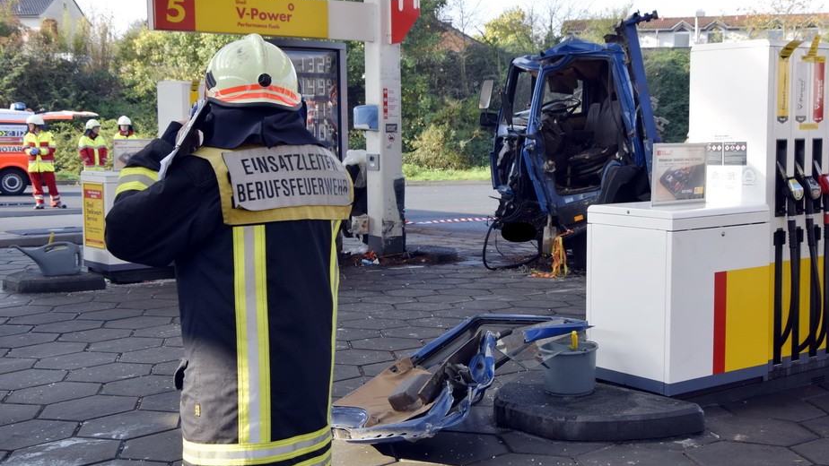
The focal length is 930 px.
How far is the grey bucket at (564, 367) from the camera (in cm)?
488.7
